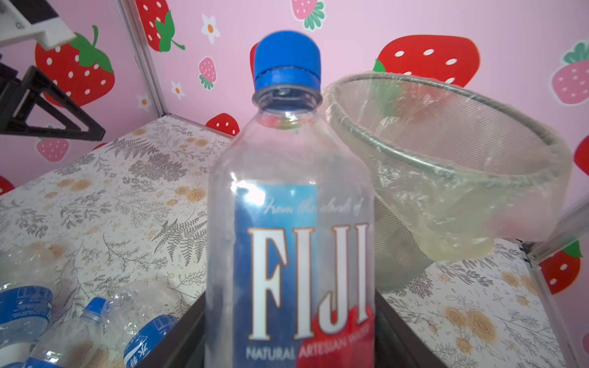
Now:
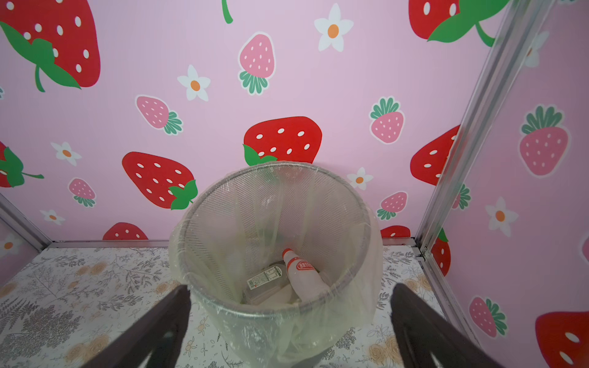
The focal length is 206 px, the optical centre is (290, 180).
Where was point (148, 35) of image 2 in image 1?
out of view
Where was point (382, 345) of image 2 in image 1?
[462, 313]
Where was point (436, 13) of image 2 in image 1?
out of view
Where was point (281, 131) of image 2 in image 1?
[428, 52]
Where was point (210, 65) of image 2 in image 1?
out of view
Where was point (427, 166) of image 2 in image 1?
out of view
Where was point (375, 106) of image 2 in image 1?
[581, 43]
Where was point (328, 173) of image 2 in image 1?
[488, 101]
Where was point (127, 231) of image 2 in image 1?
[227, 124]
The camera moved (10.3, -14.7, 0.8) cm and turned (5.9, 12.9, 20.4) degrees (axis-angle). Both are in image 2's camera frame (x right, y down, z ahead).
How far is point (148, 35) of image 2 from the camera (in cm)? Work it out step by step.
Same point in image 1: out of view, so can't triangulate
Depth by eye ≈ 36.8 cm
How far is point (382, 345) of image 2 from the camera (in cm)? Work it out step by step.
Same point in image 1: (462, 313)
Lens distortion: small, but non-square pixels can throw off triangulation
Depth by eye ≈ 40.5 cm
